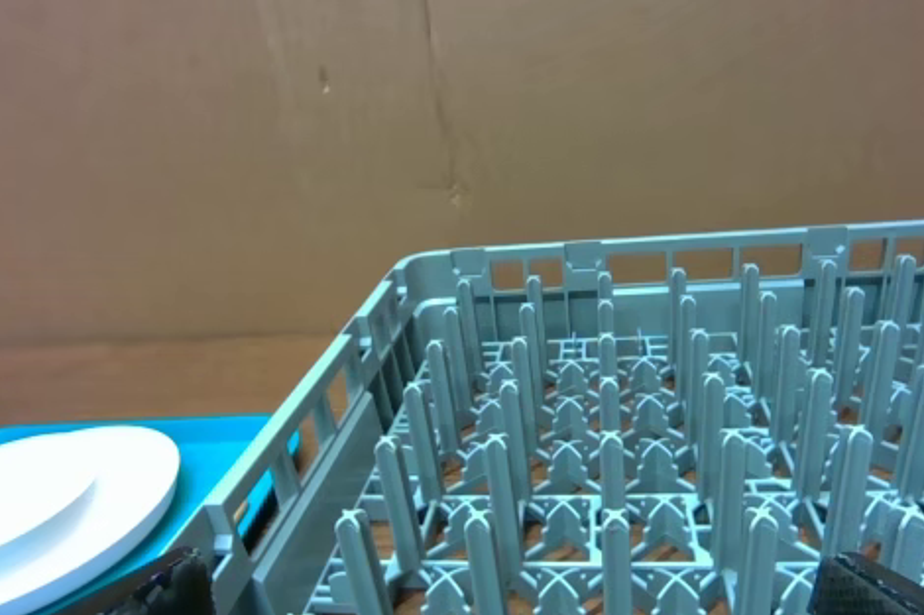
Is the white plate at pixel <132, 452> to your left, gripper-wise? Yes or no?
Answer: Yes.
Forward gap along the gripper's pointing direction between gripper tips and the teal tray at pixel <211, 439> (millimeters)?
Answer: In the pointing direction, the distance still to close between the jaws and the teal tray at pixel <211, 439> is 332 mm.
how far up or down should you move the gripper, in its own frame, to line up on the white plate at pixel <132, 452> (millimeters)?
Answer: For the arm to point straight at the white plate at pixel <132, 452>, its up/down shift in the tool frame is 168 mm down.
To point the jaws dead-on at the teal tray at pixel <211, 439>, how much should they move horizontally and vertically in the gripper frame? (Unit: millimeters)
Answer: In gripper coordinates, pointing the fingers straight at the teal tray at pixel <211, 439> calls for a shift of 229 mm to the left and 187 mm down.
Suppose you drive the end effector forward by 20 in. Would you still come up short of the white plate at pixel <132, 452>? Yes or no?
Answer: No.
